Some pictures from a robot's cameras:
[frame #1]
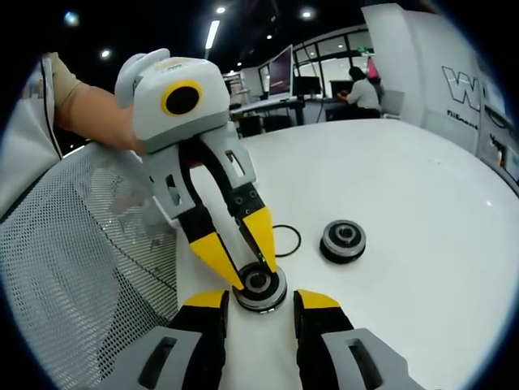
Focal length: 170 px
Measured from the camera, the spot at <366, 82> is 1.336 m away.
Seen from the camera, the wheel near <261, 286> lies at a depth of 0.116 m.
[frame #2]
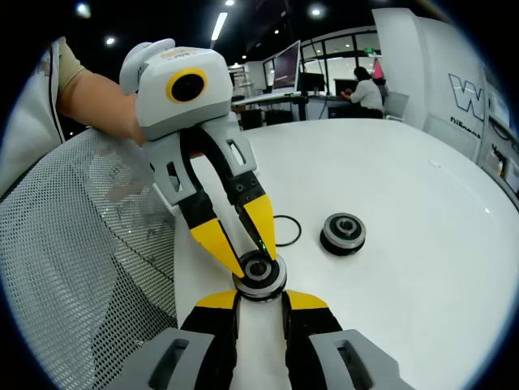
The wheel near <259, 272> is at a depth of 0.119 m.
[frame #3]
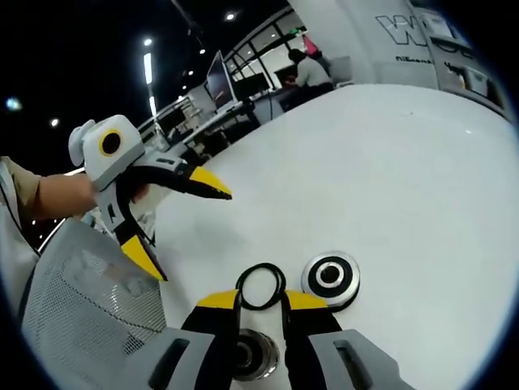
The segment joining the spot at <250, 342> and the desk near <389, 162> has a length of 0.252 m.
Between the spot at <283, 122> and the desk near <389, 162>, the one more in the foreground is the desk near <389, 162>.
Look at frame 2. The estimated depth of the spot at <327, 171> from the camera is 0.265 m.
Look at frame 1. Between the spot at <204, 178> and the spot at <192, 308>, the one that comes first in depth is the spot at <192, 308>.
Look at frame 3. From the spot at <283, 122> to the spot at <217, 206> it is 0.397 m.
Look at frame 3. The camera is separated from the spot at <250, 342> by 0.088 m.
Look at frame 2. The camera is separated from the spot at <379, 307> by 0.095 m.
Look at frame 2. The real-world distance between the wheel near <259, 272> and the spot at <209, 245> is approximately 0.042 m.
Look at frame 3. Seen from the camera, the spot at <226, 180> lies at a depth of 0.345 m.
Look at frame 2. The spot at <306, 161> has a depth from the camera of 0.300 m.
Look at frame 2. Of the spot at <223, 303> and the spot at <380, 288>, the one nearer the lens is the spot at <223, 303>.
